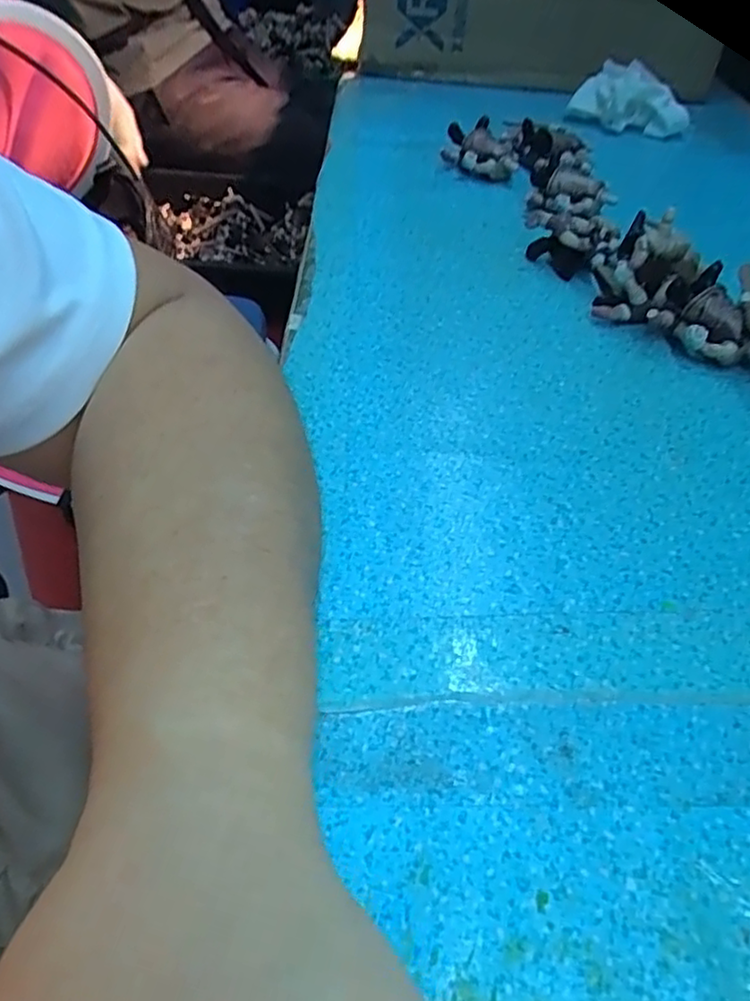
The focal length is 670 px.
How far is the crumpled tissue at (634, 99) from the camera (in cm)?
59.2
